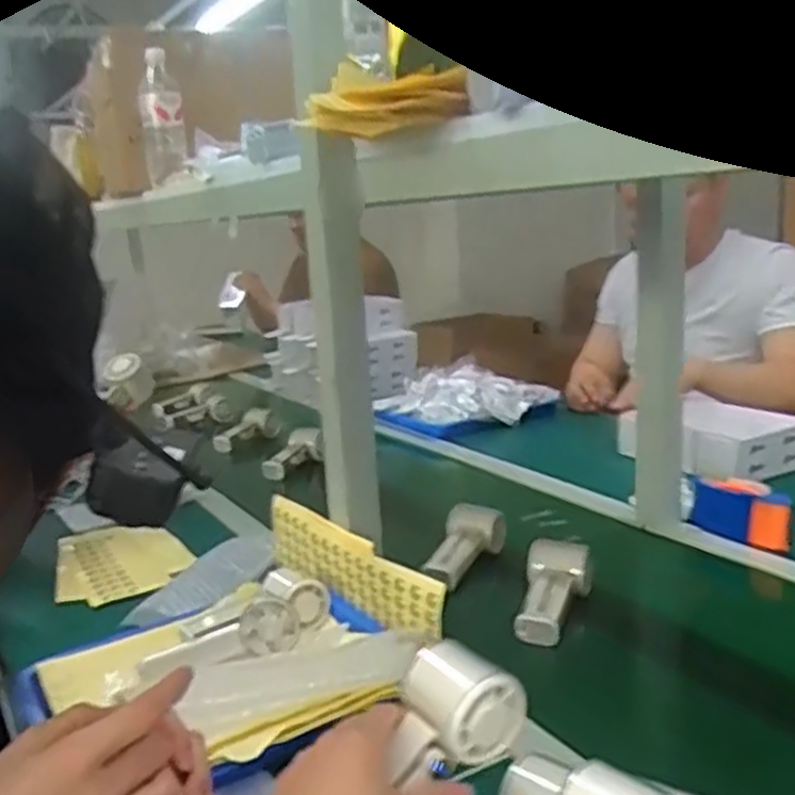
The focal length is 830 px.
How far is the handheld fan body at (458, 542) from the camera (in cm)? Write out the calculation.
Opposite edges: (490, 507), (448, 591)
Physical span: about 11.5 cm
Apparent span = sqrt((490 - 448)^2 + (591 - 507)^2) = 94 px
Depth = focal length * physical span / apparent span = 830 * 11.5 / 94 = 101.5 cm
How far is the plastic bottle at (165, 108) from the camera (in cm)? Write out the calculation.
Opposite edges: (153, 46), (169, 177)
Physical span: about 22.3 cm
Apparent span = sqrt((169 - 153)^2 + (177 - 46)^2) = 132 px
Depth = focal length * physical span / apparent span = 830 * 22.3 / 132 = 140.2 cm
